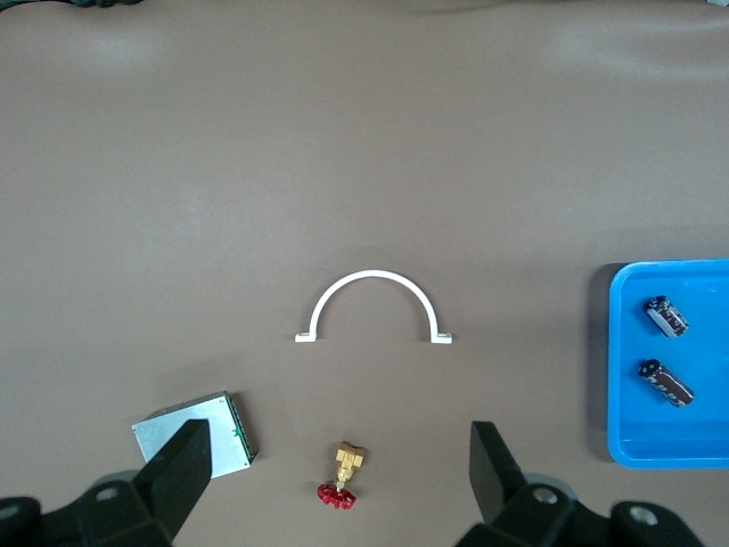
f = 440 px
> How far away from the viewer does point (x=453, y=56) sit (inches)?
It's about 21.8 in away.
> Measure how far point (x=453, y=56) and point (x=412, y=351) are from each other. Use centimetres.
38.1 cm
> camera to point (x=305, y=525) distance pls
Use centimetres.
It's about 60.8 cm away.
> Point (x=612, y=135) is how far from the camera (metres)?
0.555 m, roughly.
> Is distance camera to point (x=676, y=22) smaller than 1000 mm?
Yes.
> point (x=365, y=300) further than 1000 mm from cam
No.
